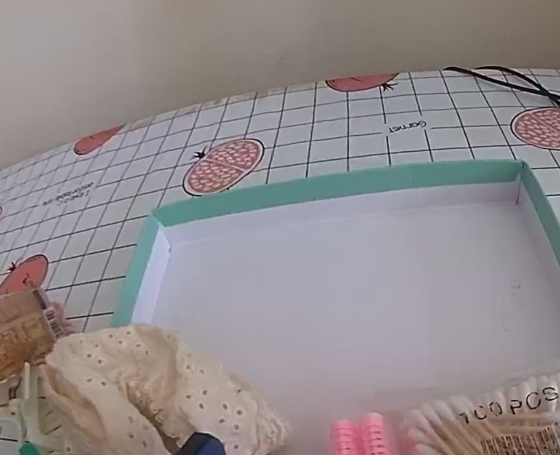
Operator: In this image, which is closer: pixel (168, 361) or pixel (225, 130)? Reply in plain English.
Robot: The closer one is pixel (168, 361).
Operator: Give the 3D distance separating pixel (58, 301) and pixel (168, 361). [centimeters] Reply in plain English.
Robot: It comes to 17.5 cm.
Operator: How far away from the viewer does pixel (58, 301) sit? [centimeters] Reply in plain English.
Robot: 29.2 cm from the camera.
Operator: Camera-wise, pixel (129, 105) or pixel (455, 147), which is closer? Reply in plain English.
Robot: Pixel (455, 147), I think.
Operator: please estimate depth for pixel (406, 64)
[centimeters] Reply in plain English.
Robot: 43.8 cm from the camera.
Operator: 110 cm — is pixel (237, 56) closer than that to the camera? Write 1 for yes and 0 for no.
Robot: 1
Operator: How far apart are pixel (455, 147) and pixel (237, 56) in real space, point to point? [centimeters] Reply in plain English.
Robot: Looks like 27.1 cm.
